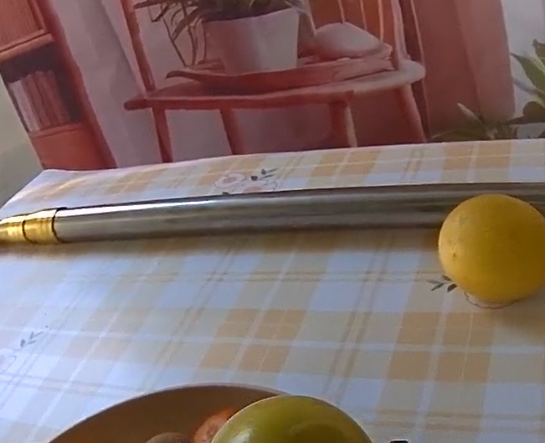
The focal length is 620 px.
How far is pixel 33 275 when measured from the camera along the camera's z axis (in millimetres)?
490

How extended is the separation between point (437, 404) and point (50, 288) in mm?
316

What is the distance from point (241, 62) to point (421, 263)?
0.583 m

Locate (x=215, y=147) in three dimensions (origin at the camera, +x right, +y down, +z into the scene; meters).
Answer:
(-0.089, -0.116, 0.976)

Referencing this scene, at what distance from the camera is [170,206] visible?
0.462 m

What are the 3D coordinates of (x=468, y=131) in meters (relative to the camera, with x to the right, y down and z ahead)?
(0.255, -0.124, 0.795)

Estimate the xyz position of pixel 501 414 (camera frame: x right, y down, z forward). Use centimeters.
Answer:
(10.1, 8.3, 25.3)

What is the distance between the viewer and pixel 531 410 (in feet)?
0.819

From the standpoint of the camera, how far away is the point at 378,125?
2.760ft

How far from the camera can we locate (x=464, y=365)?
285 mm

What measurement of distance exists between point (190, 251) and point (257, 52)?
1.580 feet

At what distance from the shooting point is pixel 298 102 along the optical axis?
87.2 centimetres

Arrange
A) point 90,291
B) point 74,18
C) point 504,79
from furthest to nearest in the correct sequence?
point 74,18, point 504,79, point 90,291

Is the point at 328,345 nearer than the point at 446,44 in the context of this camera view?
Yes

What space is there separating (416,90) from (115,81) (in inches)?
18.64

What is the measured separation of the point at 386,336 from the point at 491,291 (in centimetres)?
6.0

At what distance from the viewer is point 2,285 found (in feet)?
1.630

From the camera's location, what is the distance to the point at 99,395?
0.342 meters

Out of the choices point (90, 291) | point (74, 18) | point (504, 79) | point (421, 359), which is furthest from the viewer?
point (74, 18)

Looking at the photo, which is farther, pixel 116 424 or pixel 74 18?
pixel 74 18

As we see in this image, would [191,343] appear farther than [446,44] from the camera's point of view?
No

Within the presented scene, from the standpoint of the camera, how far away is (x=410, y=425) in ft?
0.867

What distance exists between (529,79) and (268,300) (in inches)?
20.60
